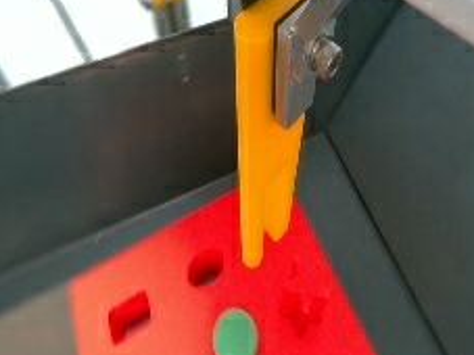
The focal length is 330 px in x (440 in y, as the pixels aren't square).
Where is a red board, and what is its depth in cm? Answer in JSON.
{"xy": [320, 345], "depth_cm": 28.6}
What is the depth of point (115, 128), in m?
0.340
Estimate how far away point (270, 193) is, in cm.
20.5
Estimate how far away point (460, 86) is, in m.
0.344
